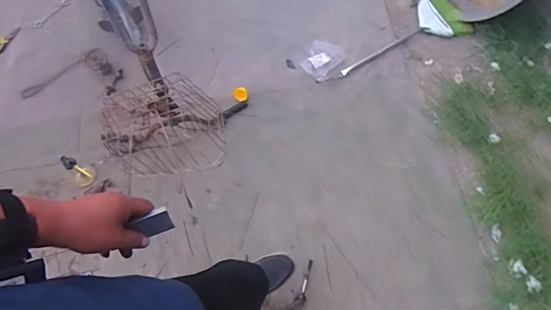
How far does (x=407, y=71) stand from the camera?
1672 millimetres

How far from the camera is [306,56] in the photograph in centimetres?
170.8

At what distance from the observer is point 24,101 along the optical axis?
1672 mm

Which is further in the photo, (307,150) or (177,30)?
(177,30)

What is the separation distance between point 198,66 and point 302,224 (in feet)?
2.57

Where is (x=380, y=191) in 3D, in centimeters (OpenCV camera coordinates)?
(36.2, 12.4, 143.2)

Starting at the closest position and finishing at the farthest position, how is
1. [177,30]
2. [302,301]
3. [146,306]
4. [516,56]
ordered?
[146,306], [302,301], [516,56], [177,30]

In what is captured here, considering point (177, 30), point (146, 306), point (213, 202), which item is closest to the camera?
point (146, 306)

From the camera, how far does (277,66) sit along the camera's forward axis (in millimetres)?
1712

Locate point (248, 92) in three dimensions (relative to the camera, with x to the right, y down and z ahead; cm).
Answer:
(-10.7, -24.5, 163.5)

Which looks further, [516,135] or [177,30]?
[177,30]

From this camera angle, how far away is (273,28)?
1.76m

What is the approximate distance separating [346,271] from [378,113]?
0.61 meters

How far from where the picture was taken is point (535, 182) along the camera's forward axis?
141.4 cm

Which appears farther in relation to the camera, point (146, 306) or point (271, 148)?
point (271, 148)

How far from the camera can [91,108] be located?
162.4cm

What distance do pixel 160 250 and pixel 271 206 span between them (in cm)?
38.9

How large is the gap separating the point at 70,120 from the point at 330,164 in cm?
101.3

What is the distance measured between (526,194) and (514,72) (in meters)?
0.50

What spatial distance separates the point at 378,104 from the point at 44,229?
134.6 centimetres

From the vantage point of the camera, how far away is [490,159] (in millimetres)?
1459

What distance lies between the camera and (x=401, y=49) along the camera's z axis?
67.79 inches

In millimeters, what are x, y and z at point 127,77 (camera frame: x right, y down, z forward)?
(-604, -316, 1705)
